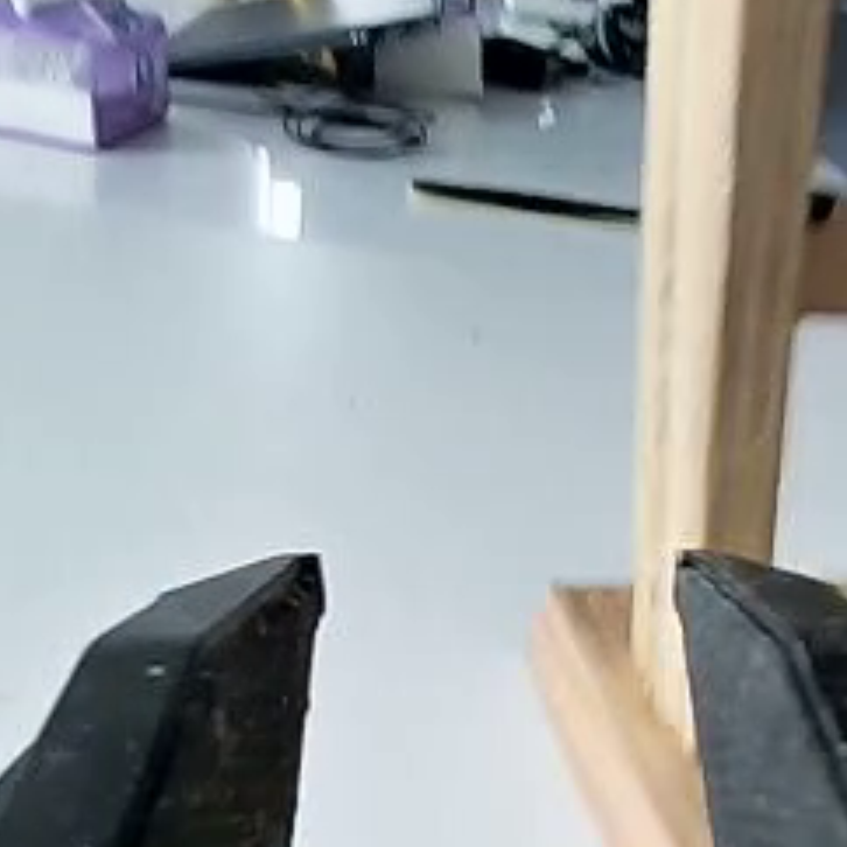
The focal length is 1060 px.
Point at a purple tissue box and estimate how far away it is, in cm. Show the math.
Position in the image: (71, 75)
Edge pixels: (50, 5), (50, 141)
Span in pixels = 141 - 5 = 136 px
Actual span ≈ 7.4 cm
Distance = focal length * actual span / span in pixels = 1060 * 7.4 / 136 = 57.7 cm
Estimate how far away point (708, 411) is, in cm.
21.4
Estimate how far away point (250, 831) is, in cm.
7.7
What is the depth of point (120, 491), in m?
0.327
